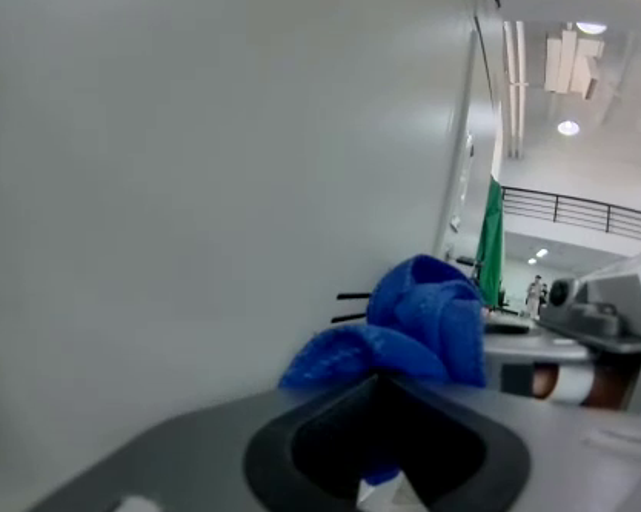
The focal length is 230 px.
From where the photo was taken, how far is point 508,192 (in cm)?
441.6

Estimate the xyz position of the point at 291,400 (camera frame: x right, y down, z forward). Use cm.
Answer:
(-1.2, 5.1, 7.6)

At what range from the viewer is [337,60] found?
0.068m

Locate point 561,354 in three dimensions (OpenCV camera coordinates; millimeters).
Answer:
(101, 44, 62)

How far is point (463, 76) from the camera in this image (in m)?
0.160

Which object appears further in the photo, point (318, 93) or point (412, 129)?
point (412, 129)

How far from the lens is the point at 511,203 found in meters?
4.376

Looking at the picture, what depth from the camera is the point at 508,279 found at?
16.571ft

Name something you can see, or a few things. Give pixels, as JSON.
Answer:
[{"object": "cloth", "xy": [400, 329]}]

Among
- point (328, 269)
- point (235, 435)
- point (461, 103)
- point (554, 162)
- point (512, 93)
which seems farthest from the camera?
point (554, 162)

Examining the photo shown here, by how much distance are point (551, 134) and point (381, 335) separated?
252.45 inches

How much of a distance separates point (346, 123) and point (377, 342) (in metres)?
0.090

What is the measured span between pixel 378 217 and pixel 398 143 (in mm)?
41

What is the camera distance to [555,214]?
357.9 centimetres

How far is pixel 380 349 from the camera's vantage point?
0.309 feet

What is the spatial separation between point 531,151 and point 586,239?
249.9cm

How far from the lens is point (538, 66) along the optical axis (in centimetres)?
212.6

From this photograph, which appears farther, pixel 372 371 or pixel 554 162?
pixel 554 162
